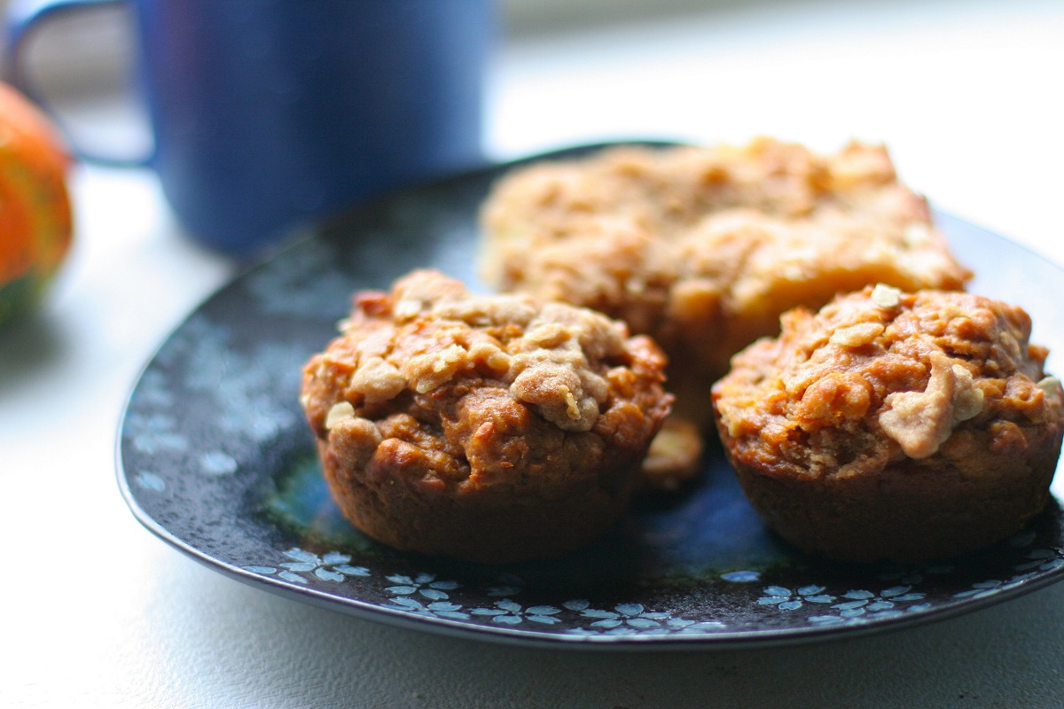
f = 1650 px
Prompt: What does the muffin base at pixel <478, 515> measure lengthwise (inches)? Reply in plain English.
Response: It's 2.0 inches long.

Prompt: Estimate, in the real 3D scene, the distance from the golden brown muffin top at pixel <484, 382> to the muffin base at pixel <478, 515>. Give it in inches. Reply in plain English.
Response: It comes to 0.9 inches.

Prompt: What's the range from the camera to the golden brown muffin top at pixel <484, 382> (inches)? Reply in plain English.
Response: I'd say 11.8 inches.

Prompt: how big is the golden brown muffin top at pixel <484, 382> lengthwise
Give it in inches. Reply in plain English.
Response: I'd say 2.6 inches.

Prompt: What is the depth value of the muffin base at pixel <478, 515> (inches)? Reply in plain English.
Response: Depth: 11.6 inches.

